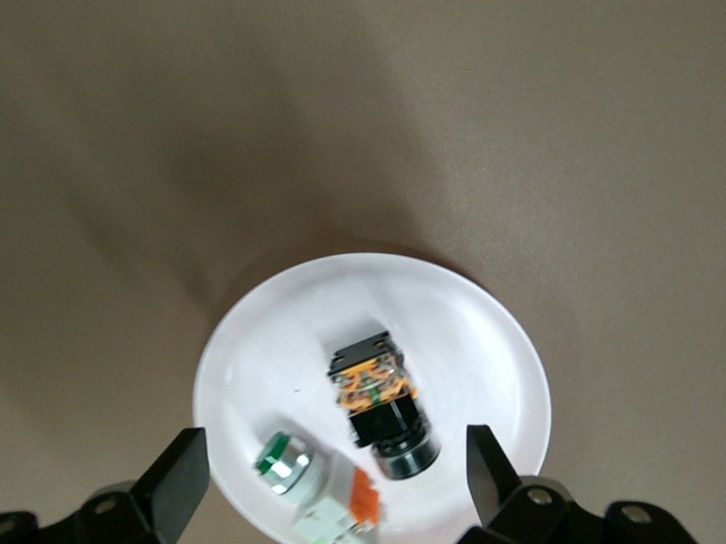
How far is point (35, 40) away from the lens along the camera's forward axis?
20.6cm

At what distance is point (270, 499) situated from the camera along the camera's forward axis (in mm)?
248

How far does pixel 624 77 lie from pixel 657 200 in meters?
0.059

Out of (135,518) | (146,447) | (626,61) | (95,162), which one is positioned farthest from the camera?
(146,447)

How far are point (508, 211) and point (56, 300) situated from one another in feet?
0.806

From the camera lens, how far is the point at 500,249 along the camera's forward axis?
0.218 m

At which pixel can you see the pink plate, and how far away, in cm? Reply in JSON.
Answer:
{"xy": [284, 328], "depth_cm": 22.6}

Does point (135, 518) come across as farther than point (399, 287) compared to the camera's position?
No

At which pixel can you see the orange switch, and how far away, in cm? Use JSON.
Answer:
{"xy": [380, 399], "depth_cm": 20.7}

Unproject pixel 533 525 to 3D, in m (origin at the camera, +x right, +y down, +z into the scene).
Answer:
(0.036, 0.054, 0.094)

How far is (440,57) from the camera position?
0.649 ft

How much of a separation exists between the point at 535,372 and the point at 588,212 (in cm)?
8.2

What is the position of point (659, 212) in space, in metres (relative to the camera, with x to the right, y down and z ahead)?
(0.141, -0.029, 0.208)

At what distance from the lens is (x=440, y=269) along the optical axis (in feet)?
0.681

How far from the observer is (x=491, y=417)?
9.17 inches

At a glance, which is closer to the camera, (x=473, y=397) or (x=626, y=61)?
(x=626, y=61)

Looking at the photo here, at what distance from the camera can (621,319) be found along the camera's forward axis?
22.2cm

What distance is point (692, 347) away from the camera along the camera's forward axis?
224 millimetres

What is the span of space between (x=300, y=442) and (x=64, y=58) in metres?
0.223
